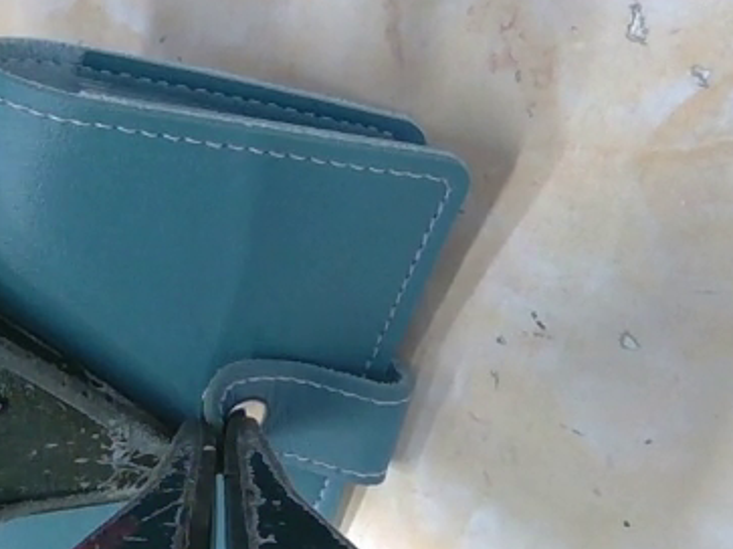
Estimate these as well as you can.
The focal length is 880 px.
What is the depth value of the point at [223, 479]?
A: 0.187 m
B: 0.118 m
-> B
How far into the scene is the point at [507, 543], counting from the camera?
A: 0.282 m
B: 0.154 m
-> B
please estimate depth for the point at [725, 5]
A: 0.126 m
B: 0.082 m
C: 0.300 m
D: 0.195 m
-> A
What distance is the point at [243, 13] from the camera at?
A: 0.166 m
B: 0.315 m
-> A
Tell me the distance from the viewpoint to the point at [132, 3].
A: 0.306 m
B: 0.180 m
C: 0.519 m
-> B
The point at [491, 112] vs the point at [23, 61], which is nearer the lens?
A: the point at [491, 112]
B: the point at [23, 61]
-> B
